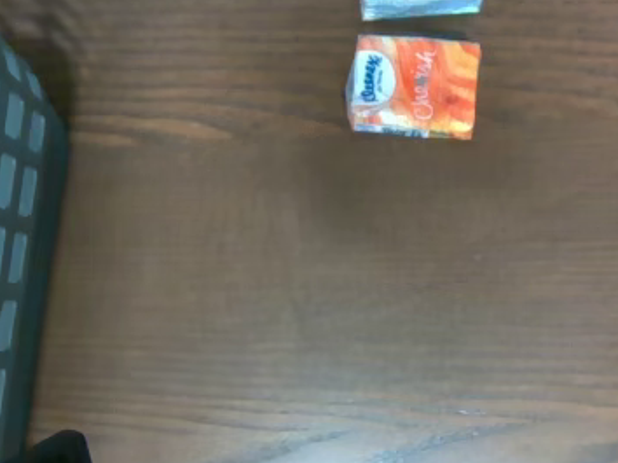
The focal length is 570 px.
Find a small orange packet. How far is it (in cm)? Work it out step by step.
Location: (414, 72)
Endpoints: (348, 82), (476, 91)
Apparent size = sqrt((476 - 348)**2 + (91 - 82)**2) = 128 px
Actual size ~ 7.3 cm
Distance from the camera = focal length * actual size / apparent size = 570 * 7.3 / 128 = 32.5 cm
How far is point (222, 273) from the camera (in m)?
0.348
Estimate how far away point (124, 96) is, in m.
0.364
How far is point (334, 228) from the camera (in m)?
0.347
